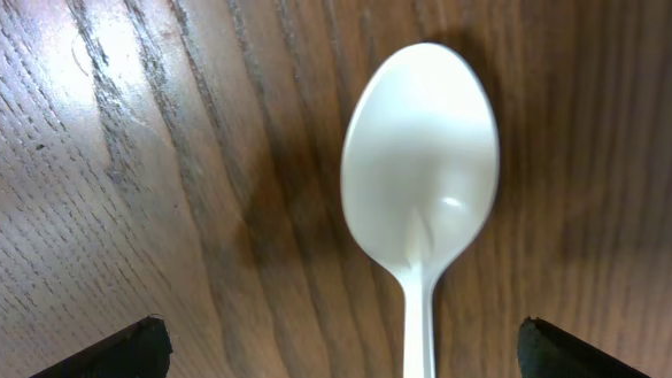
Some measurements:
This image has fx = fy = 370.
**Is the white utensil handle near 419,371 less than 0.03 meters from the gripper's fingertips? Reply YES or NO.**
NO

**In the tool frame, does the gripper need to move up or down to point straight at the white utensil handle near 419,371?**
down

